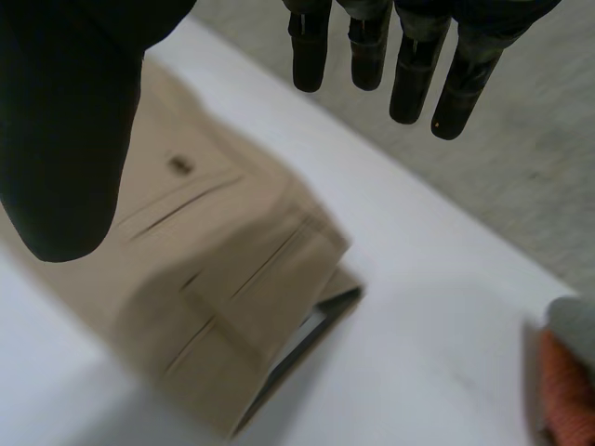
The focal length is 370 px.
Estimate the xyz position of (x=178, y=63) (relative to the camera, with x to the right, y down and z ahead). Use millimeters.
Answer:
(-162, -219, 509)

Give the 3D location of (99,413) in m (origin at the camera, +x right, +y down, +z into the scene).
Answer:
(-0.086, 0.085, 0.160)

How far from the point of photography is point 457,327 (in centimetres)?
33.3

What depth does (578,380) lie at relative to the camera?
0.275 m

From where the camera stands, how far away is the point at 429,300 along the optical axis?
344mm

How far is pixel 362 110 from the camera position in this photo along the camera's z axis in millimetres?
643

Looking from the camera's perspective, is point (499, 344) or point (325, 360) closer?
point (325, 360)

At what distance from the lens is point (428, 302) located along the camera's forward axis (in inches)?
13.41

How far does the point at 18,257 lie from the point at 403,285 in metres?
0.294

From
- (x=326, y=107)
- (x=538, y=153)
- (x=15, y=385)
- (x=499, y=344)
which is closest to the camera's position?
(x=15, y=385)

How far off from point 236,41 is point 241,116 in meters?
0.335

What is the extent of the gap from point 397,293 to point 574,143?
394 mm

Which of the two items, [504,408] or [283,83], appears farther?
[283,83]

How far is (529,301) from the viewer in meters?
0.451

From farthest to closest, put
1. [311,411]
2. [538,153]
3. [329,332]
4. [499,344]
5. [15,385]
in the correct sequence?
1. [538,153]
2. [499,344]
3. [329,332]
4. [311,411]
5. [15,385]

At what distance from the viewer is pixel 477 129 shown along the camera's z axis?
0.565 metres

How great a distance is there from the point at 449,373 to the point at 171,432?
211mm

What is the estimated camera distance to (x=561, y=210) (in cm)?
54.6

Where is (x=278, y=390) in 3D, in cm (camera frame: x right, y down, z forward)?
(-0.9, 9.6, 20.5)

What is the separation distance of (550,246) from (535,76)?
258 mm

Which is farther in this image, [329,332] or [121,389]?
[329,332]

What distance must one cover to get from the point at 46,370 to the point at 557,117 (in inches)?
24.96

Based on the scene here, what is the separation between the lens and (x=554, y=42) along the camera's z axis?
0.489 m
